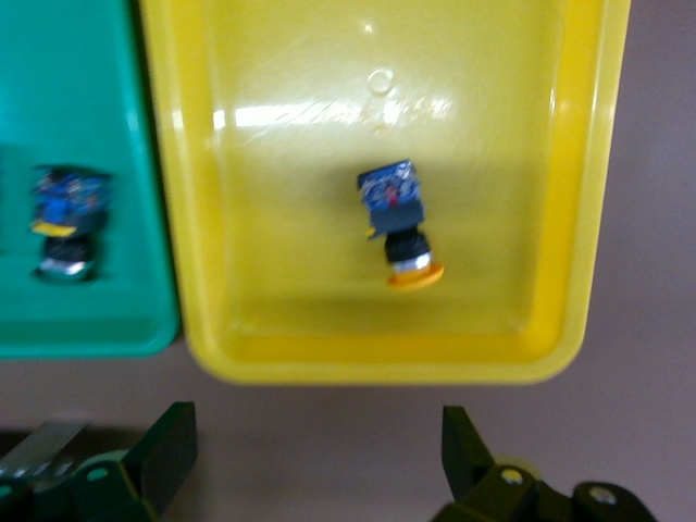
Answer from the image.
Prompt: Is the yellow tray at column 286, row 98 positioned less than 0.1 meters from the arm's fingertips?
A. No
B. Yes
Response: A

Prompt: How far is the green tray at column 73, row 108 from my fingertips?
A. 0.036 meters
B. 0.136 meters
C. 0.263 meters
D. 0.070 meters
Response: C

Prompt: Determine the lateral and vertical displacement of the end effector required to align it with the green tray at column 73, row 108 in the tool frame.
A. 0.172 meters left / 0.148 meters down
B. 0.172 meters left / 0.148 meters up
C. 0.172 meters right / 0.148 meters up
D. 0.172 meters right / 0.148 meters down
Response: B

